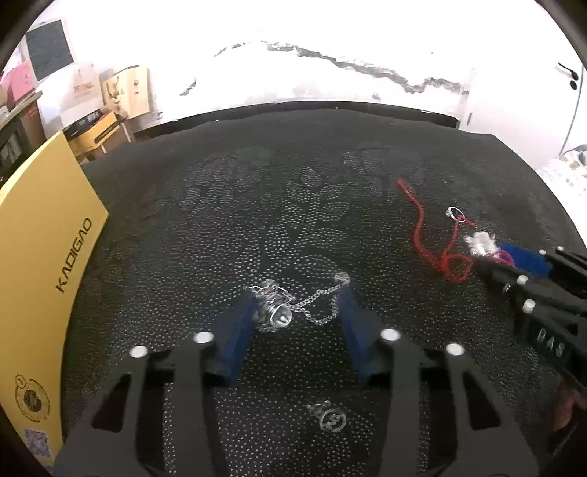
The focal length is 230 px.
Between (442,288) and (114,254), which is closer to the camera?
(442,288)

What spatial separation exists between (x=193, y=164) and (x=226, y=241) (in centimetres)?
12.2

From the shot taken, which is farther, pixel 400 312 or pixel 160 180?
pixel 160 180

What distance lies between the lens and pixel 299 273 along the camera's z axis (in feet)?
0.445

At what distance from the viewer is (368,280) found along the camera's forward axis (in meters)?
0.131

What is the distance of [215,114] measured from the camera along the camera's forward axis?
1252 mm

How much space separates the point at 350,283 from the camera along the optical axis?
13.1 cm

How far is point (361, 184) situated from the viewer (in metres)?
0.187

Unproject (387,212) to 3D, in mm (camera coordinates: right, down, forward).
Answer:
(73, -19, 165)

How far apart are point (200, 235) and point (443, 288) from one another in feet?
0.573

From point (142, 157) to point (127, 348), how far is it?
261 millimetres

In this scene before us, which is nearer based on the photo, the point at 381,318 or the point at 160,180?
the point at 381,318

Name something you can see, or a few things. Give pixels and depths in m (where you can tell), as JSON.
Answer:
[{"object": "black patterned cloth", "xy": [257, 220], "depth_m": 0.164}, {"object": "small silver charm", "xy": [332, 418], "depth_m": 0.083}, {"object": "yellow KADIGAO box", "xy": [47, 264]}, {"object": "pendant", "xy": [282, 312], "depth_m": 0.121}]

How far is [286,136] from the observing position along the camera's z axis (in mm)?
246

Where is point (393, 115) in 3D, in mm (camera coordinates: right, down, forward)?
(708, -868, 1322)

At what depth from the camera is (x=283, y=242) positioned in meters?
0.151

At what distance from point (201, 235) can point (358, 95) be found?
1.502m

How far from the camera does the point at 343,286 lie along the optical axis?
13.0 centimetres
